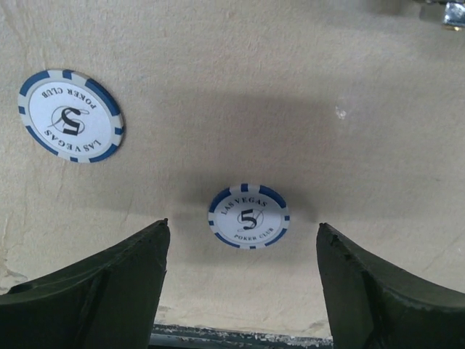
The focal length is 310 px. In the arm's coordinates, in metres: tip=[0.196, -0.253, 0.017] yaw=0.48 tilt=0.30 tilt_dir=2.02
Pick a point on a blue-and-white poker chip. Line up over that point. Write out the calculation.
Blue-and-white poker chip: pixel (249, 211)
Going straight down, the gripper lands at: (243, 217)
Gap right in the image ≈ 0.003 m
Gap up in the image ≈ 0.004 m
Image right, in the arm's axes = (cos(yaw), sin(yaw)) = (cos(0.48), sin(0.48)) = (0.887, 0.462)
Image up, in the arm's axes = (-sin(yaw), cos(yaw)) = (-0.462, 0.887)
Move = gap right · image right + gap up · image up = 0.003 · (0.887, 0.462) + 0.004 · (-0.462, 0.887) = (0.001, 0.005) m
Target = tip + move = (0.196, -0.253) + (0.001, 0.005) = (0.197, -0.248) m
Distance to move = √(0.001² + 0.005²) = 0.005 m
Already lined up (within 0.02 m)? 0.005 < 0.02, so yes
